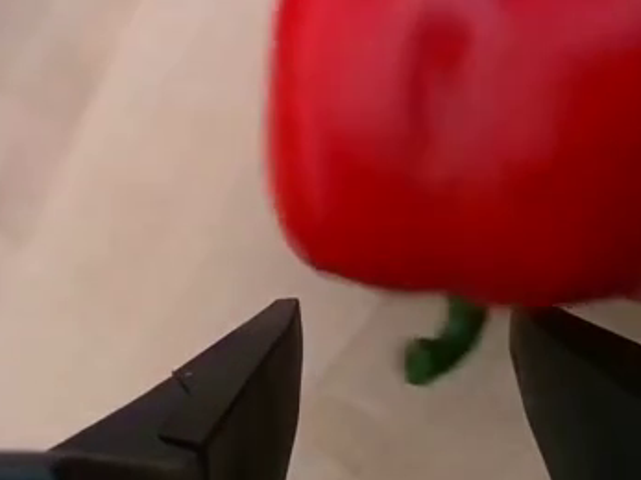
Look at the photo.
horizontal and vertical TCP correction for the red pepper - 1.1 cm to the right; 5.1 cm up.
